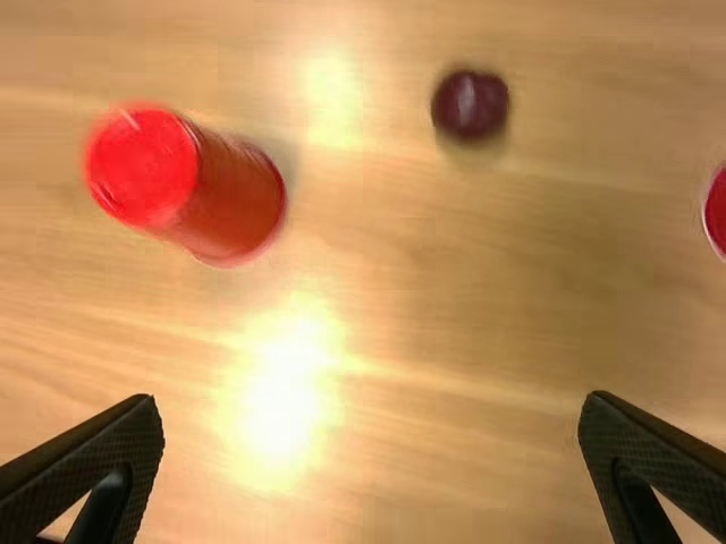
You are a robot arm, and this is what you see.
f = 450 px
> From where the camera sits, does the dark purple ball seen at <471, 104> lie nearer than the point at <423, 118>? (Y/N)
Y
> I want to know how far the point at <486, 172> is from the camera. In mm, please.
About 320mm.
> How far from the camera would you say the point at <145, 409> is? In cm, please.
Maybe 8cm.
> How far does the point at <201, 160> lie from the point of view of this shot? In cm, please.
The camera is 23cm from the point at <201, 160>.
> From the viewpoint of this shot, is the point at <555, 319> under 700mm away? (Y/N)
Y
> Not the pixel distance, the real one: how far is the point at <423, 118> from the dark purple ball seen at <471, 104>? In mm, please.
I get 51mm.
